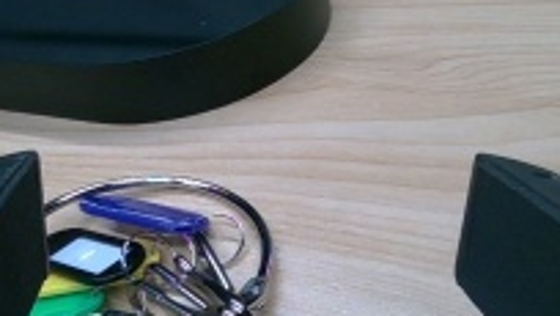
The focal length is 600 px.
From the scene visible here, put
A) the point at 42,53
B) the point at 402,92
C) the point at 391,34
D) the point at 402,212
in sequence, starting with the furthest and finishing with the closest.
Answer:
the point at 42,53 → the point at 391,34 → the point at 402,92 → the point at 402,212

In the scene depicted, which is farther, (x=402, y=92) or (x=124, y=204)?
(x=402, y=92)

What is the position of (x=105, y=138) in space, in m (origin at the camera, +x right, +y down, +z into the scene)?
(-0.072, -0.008, 0.239)

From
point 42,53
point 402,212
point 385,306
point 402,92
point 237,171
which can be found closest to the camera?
point 385,306

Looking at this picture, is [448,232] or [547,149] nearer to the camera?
[448,232]

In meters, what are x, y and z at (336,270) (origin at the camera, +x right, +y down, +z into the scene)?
(0.015, 0.032, 0.173)

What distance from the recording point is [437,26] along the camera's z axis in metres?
0.27

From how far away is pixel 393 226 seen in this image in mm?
182

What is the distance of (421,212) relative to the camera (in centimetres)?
18.6

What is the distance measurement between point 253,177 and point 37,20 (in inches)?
8.37

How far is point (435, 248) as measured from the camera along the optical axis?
174 mm

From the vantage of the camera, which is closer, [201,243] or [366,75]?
[201,243]

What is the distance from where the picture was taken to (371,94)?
0.24m

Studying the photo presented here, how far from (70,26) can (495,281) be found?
0.964ft

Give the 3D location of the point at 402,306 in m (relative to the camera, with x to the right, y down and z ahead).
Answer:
(0.031, 0.039, 0.161)

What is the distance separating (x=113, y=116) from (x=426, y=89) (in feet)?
0.41

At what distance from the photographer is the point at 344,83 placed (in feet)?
0.80

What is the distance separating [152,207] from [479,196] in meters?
0.12

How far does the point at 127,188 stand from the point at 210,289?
0.07 meters

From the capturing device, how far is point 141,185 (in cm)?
21.0

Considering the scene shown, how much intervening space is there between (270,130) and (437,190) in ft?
0.22

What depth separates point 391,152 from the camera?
20.9 cm

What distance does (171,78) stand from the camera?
0.23 metres
